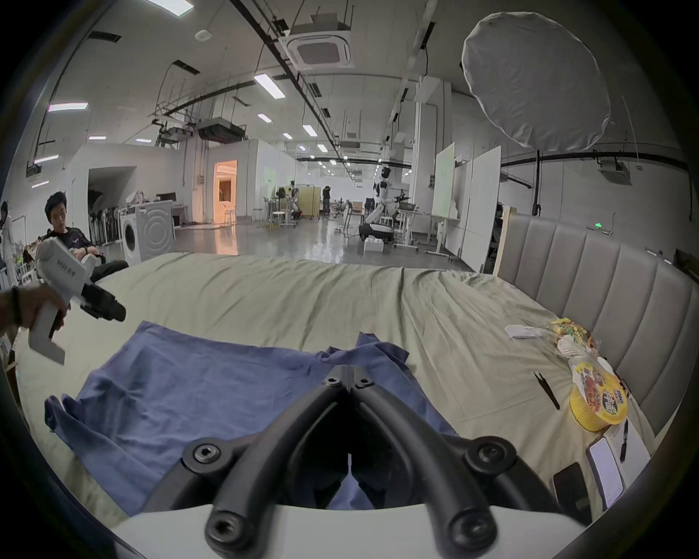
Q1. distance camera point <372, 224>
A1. 4.02 metres

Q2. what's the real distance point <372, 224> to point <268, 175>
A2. 4.97 metres

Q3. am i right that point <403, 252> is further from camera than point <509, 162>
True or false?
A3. False

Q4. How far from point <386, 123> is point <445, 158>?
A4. 4.52 metres

